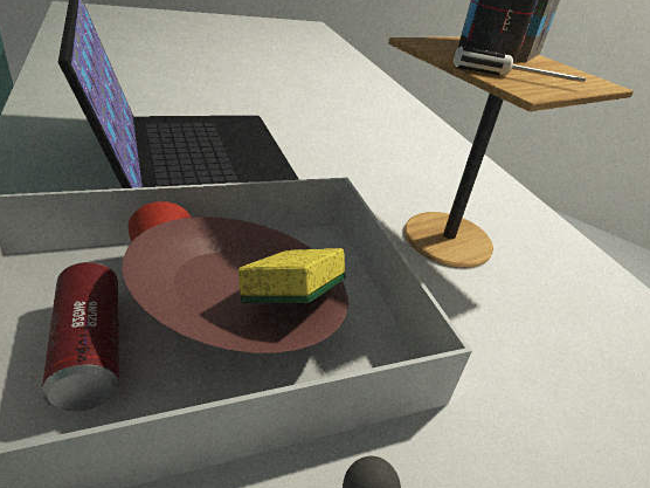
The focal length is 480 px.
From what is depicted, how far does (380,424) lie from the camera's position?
42.3 cm

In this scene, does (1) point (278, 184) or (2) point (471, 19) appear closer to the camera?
(2) point (471, 19)

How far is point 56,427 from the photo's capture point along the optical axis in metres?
0.384

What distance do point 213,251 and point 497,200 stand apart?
19.60 inches

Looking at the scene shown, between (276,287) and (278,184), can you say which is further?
(278,184)

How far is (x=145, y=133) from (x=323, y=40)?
0.879 metres

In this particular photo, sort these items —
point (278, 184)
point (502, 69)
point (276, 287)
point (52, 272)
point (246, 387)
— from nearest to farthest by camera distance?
1. point (276, 287)
2. point (246, 387)
3. point (502, 69)
4. point (52, 272)
5. point (278, 184)

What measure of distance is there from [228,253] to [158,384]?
14.9 centimetres

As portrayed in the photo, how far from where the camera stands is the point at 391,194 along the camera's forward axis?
755mm

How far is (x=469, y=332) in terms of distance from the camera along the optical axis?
528 mm

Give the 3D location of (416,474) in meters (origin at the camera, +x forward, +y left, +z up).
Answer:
(0.389, -0.075, -0.188)

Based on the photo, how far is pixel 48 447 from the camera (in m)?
0.303

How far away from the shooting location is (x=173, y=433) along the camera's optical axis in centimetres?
33.6

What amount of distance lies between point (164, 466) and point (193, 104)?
0.742 meters

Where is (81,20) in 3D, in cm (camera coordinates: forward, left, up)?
(62.8, 31.5, 28.9)

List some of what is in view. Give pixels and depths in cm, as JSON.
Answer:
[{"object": "laptop", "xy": [161, 137], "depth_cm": 78.4}, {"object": "screwdriver", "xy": [497, 63], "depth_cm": 46.3}, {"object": "plate", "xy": [206, 286], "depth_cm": 45.4}]

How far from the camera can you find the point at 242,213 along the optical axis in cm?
60.2

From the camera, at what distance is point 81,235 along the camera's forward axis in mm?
551
